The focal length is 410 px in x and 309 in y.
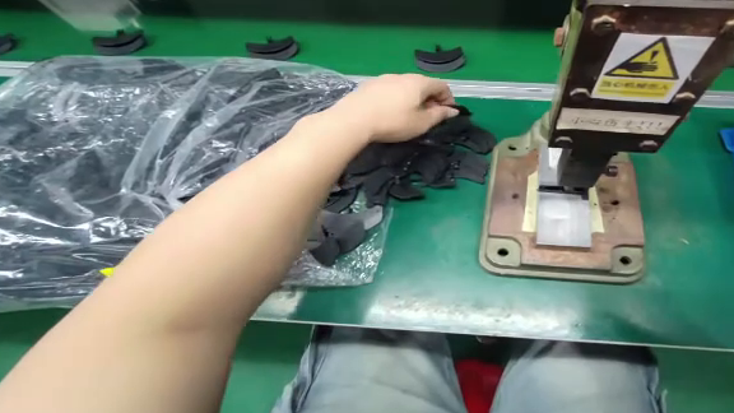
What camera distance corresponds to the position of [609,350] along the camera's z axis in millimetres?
497

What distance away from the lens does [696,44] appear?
14.7 centimetres

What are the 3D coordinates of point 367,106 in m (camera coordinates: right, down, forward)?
(0.000, -0.117, 0.357)

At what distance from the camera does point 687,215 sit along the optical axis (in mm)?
393

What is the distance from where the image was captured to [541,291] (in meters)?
0.39

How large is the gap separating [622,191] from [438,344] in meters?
0.38

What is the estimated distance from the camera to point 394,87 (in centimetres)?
36.9

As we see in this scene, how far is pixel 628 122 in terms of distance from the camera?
0.22 metres

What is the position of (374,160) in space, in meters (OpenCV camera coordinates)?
(0.010, -0.077, 0.514)

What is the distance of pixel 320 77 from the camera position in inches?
22.44

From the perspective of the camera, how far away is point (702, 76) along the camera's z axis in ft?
0.55

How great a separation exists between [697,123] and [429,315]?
1.536 feet

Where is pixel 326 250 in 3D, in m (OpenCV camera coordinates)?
(-0.037, 0.058, 0.457)

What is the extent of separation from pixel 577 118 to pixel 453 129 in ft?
0.98

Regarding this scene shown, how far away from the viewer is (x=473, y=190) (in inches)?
18.47
